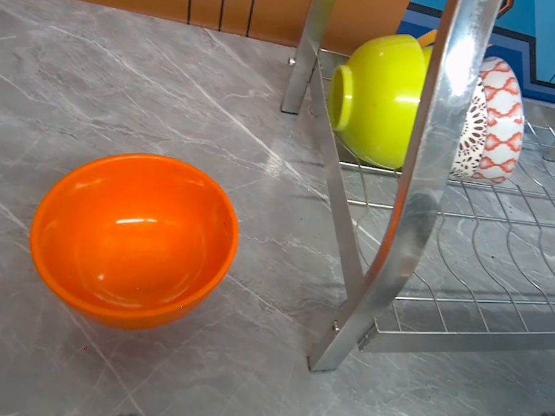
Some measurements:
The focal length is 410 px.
The photo places the surface at (42, 0) at a depth of 0.460 m.
The photo places the surface at (292, 267) at a depth of 0.332 m.
The photo places the surface at (97, 392) at a depth of 0.254 m.
